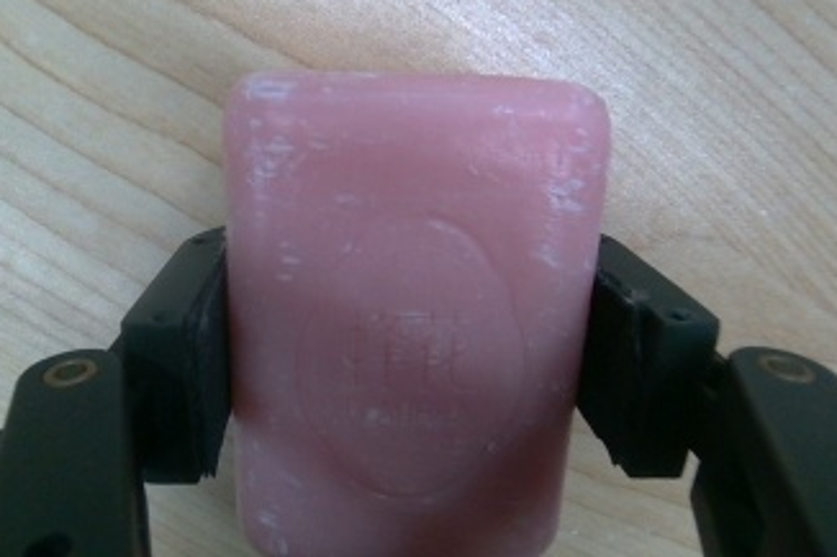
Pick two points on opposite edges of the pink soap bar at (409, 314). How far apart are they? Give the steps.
Physical span ≈ 4.8 cm
Endpoints: (232, 314), (584, 314)
Apparent span = 584 − 232 = 352 px
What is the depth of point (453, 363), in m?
0.074
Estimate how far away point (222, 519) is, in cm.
11.6
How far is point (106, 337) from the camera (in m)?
0.105
